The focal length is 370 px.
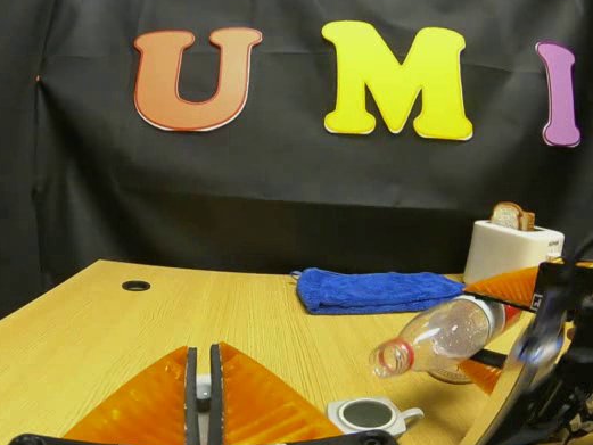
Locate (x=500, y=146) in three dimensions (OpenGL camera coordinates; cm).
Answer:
(48.7, 18.1, -72.7)

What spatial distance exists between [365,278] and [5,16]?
1.050 meters

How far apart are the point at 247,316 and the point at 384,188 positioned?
0.417 metres

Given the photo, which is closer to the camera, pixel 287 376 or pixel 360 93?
pixel 287 376

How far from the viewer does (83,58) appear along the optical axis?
0.684 metres

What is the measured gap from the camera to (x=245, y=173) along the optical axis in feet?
2.423

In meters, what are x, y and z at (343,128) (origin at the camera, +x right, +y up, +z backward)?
(0.105, 0.222, -0.737)

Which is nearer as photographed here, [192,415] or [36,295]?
[192,415]

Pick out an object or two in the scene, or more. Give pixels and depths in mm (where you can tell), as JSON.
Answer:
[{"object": "blue towel", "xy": [369, 290], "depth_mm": 620}, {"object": "bottle", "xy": [436, 340]}, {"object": "white toaster", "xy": [511, 246], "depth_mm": 581}, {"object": "white teapot", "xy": [369, 413]}, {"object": "wooden table", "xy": [73, 349], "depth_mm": 328}]

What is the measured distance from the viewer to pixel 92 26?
27.05 inches

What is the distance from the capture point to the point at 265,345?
44.1 cm

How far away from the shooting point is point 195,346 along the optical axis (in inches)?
16.04

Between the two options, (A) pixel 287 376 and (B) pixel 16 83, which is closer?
(A) pixel 287 376

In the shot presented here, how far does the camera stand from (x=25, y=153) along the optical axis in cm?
64.5

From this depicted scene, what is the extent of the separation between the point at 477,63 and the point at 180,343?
0.884m

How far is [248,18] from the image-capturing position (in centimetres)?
73.3

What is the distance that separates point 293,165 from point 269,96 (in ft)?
0.592

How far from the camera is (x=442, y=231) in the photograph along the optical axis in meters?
0.765
